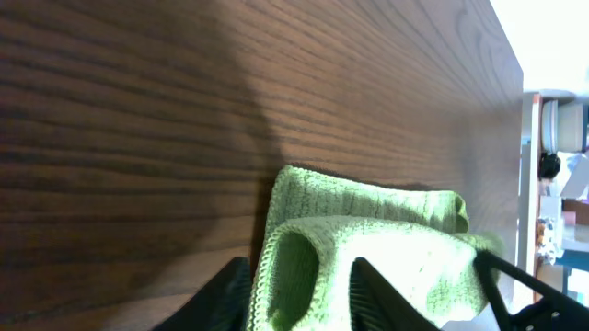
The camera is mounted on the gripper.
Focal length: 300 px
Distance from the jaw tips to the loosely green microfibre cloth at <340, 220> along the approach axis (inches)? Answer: 1.6 in
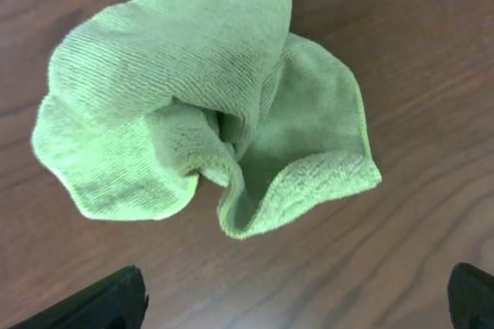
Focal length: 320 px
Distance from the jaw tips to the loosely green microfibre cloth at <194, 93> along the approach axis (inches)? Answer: 3.1 in
